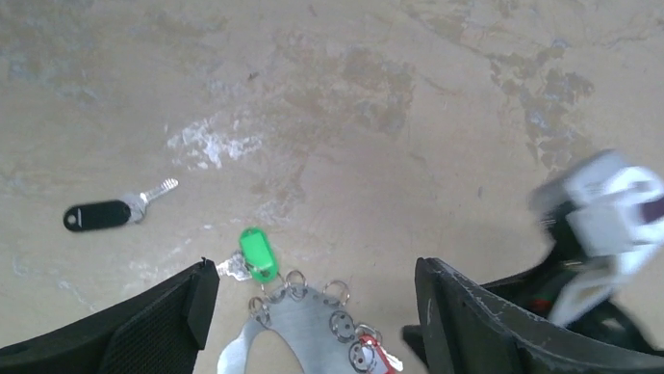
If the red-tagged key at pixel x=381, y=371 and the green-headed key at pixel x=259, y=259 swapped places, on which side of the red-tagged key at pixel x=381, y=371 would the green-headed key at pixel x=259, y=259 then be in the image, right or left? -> Right
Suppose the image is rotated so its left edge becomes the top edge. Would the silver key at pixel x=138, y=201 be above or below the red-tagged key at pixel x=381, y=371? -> Above
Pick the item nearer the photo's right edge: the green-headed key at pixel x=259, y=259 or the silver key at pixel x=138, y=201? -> The green-headed key
